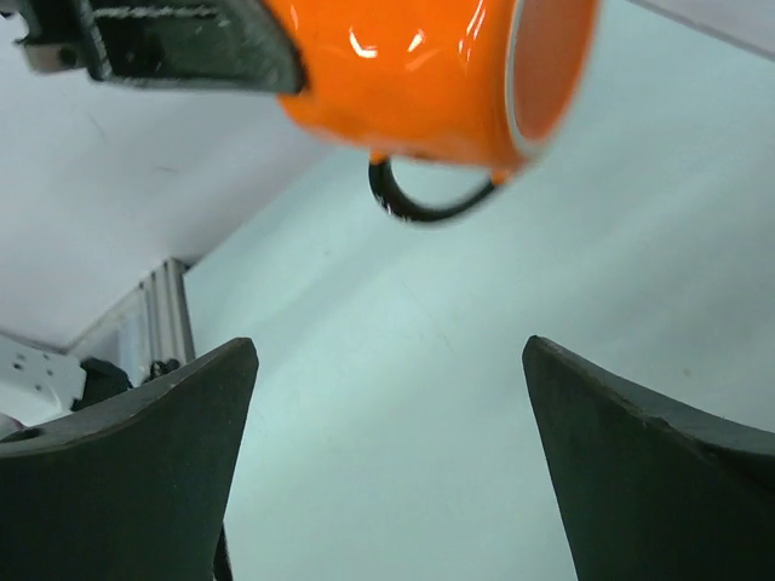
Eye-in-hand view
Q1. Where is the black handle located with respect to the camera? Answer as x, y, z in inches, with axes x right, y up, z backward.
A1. (-0.1, 1.8, -8.1)

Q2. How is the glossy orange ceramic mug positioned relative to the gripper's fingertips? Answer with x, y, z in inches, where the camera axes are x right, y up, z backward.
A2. (0.6, 2.8, 1.1)

